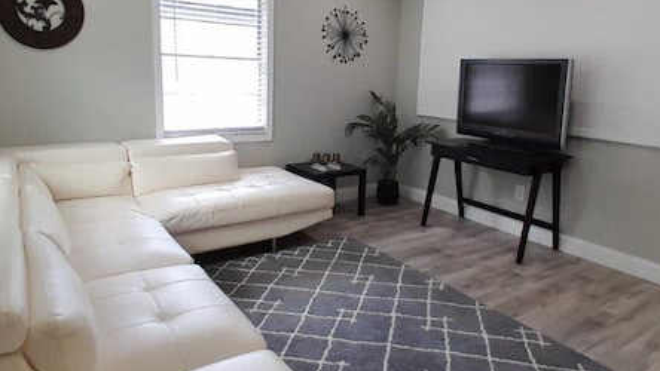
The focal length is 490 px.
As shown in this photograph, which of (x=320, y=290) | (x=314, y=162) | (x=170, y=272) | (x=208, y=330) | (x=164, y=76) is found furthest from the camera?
(x=314, y=162)

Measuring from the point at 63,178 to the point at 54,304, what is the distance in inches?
84.7

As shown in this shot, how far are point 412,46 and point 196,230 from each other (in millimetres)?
3018

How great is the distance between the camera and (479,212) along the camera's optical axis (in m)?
4.49

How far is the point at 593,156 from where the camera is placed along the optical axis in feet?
11.7

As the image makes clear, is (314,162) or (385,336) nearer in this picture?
(385,336)

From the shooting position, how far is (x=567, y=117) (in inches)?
136

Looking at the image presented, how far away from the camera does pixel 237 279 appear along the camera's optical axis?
3208 mm

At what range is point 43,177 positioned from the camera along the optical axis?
3.16 metres

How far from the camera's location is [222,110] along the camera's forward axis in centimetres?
429

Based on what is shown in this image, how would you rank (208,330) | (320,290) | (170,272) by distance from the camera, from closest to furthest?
1. (208,330)
2. (170,272)
3. (320,290)

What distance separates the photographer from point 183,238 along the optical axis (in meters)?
3.27

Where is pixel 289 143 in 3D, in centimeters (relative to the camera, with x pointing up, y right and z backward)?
(41, -39, -467)

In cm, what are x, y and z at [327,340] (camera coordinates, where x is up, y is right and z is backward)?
(-79, -1, -254)

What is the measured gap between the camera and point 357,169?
4.48 meters

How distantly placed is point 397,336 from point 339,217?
2051 millimetres

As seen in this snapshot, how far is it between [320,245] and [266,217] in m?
0.54

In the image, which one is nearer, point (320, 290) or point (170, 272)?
point (170, 272)

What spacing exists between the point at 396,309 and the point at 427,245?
1.15m

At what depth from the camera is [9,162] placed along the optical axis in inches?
116

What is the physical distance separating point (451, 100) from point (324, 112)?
4.06 ft

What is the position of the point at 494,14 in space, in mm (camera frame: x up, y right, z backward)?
(1495, 1430, -4119)
